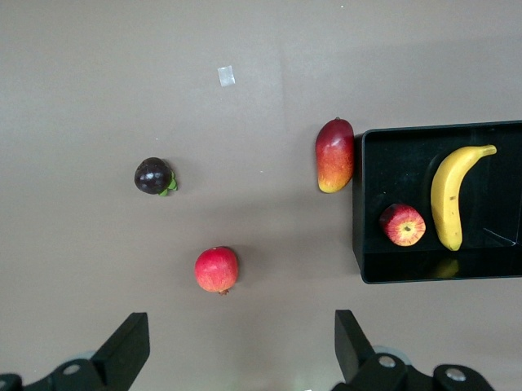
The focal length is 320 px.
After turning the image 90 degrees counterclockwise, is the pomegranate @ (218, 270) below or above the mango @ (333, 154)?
below
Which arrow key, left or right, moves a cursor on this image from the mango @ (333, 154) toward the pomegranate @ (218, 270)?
left
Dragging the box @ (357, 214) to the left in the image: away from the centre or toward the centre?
toward the centre
